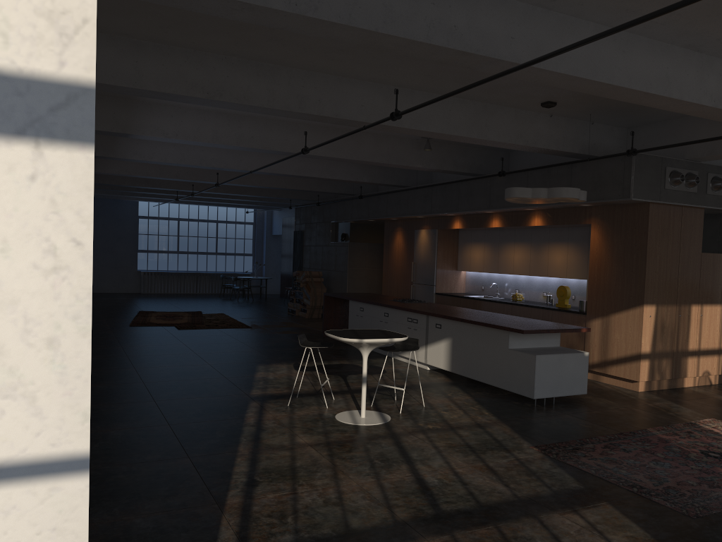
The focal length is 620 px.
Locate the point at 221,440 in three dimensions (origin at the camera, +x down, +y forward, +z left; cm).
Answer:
(149, 599, 159)

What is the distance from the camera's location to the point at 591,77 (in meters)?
5.60

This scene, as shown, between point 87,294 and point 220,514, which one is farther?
point 220,514

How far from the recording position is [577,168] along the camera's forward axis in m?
9.37

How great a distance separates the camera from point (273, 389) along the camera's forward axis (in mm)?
8282

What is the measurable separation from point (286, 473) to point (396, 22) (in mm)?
3657

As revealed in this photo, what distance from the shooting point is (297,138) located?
408 inches

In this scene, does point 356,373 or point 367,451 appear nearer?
point 367,451

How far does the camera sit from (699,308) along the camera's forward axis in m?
9.44

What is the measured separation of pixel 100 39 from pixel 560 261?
313 inches

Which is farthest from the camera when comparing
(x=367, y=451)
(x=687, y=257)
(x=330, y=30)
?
(x=687, y=257)

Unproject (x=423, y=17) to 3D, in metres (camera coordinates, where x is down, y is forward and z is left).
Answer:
(-2.04, 4.77, -0.27)

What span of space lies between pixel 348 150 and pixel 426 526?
774 cm

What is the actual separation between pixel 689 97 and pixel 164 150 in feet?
31.0

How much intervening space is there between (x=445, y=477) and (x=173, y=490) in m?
2.15

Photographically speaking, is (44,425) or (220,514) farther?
(220,514)

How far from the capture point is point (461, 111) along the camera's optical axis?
840cm

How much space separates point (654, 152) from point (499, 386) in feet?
14.2

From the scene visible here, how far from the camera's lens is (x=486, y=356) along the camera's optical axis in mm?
8640

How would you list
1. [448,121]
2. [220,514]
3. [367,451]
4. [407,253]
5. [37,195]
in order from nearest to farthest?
1. [37,195]
2. [220,514]
3. [367,451]
4. [448,121]
5. [407,253]

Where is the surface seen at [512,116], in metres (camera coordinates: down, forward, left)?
(-2.36, 8.79, -1.75)

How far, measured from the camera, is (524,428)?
682 cm

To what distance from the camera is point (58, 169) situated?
1.15 meters
